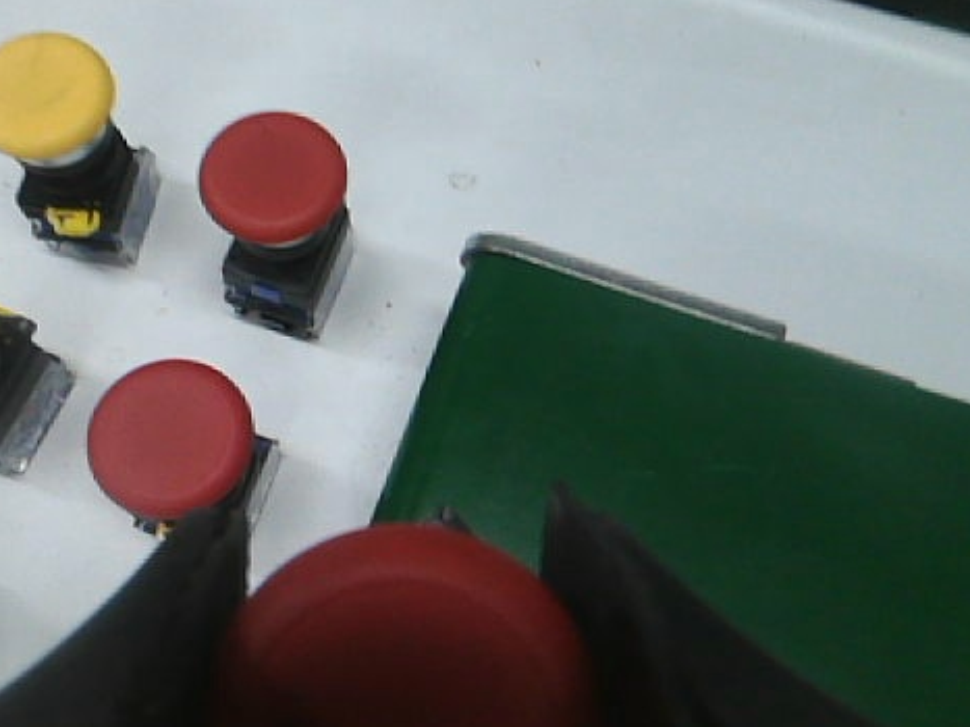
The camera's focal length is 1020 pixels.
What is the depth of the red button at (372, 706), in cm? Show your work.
Real span: about 3.6 cm
Endpoints: (217, 706), (593, 706)
Apparent span = 593 - 217 = 376 px
Distance from the camera = focal length * real span / apparent span = 1020 * 3.6 / 376 = 9.8 cm
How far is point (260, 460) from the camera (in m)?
0.281
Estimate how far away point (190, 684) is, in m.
0.095
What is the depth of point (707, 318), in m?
0.250
